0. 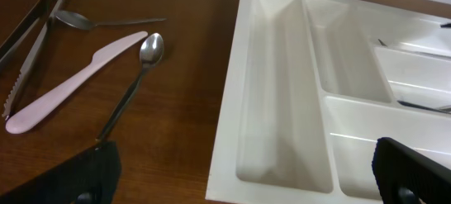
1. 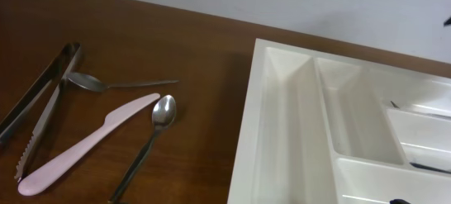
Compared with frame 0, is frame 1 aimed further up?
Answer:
Yes.
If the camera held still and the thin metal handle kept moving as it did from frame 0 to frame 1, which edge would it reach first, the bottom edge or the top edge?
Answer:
The bottom edge.
